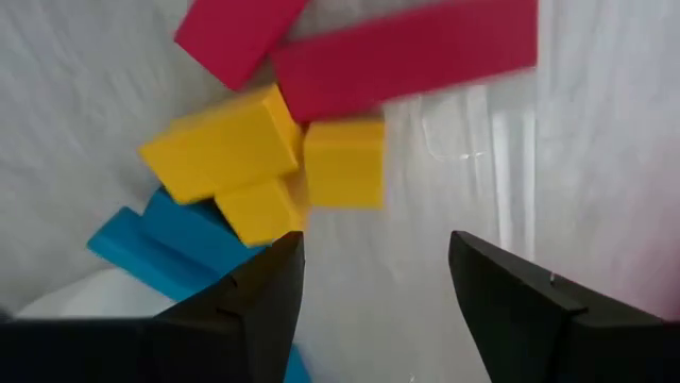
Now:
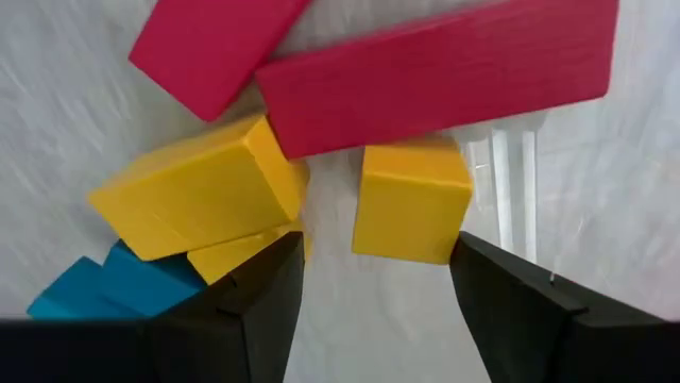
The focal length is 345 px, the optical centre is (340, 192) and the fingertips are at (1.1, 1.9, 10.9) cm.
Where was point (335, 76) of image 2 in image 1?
[332, 54]
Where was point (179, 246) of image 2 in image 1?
[209, 189]
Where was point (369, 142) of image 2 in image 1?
[359, 104]
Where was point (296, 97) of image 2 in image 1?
[302, 71]
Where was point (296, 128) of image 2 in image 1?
[302, 95]
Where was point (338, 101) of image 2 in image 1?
[335, 73]
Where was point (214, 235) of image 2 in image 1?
[237, 181]
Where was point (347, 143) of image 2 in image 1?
[342, 105]
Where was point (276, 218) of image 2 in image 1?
[287, 167]
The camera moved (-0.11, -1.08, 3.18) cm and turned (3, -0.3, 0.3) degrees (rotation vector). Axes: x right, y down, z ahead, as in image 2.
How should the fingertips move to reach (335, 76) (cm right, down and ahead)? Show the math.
Match in image 1: (332, 54)
Lens distortion: small
Corrected for the turn = (332, 54) rotated by (-3, 0.3, -0.3) degrees = (333, 75)
Disparity in x = 333 - 335 = -2 px, too small to triangulate
Depth by eye ≈ 9.4 cm
Right of the camera = (x - centre x) × depth / focal length = (335 - 340) × 9.4 / 345 = -0.1 cm
Down from the camera = (y - centre y) × depth / focal length = (76 - 192) × 9.4 / 345 = -3.2 cm
Offset = (right, down, depth) - fingertips = (-0.1, -3.2, 9.4) - (1.1, 1.9, 10.9) = (-1.2, -5.1, -1.5) cm
If I closed now, would that point be between the fingertips? no
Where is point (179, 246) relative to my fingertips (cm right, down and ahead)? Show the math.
Match in image 1: (209, 189)
Lens distortion: small
Corrected for the turn = (209, 189) rotated by (-3, 0.3, -0.3) degrees = (211, 208)
Disparity in y = 208 - 246 = -38 px
Pixels from centre = 208 - 192 = 16 px
Depth = (focal length × move down - pixels from centre × move ahead) / disparity = (345 × (-1.08) - 16 × 3.18) / (-38) = (-372.6 - 50.88) / (-38) = -423.48 / (-38) = 11.1 cm
Right of the camera = (x - centre x) × depth / focal length = (179 - 340) × 11.1 / 345 = -5.2 cm
Down from the camera = (y - centre y) × depth / focal length = (246 - 192) × 11.1 / 345 = 1.7 cm
Offset = (right, down, depth) - fingertips = (-5.2, 1.7, 11.1) - (1.1, 1.9, 10.9) = (-6.3, -0.2, 0.2) cm
If I closed now, would that point be between the fingertips? no
